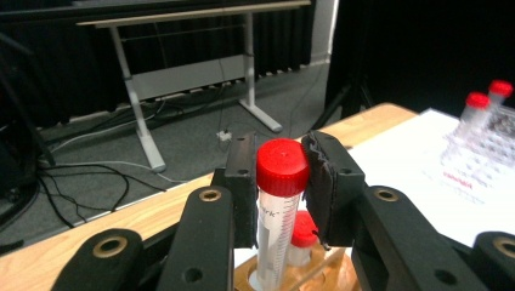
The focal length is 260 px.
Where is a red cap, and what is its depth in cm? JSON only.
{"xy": [283, 170], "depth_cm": 8.2}
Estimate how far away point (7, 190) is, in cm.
115.4
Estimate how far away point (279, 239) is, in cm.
10.7
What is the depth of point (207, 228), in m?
0.059
